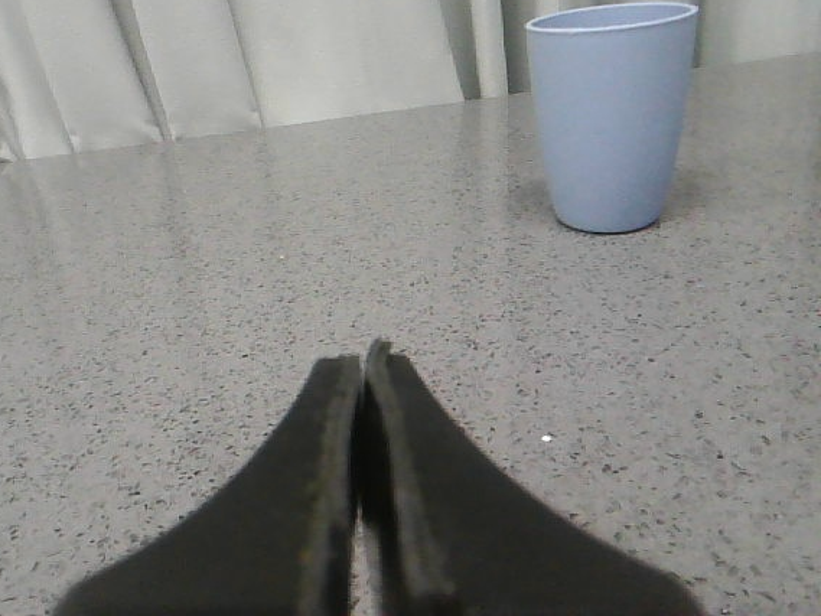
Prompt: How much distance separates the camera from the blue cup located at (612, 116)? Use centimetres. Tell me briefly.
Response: The camera sees the blue cup located at (612, 116) at a depth of 32.9 cm.

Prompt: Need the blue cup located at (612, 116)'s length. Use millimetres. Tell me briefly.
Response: End to end, the blue cup located at (612, 116) spans about 121 mm.

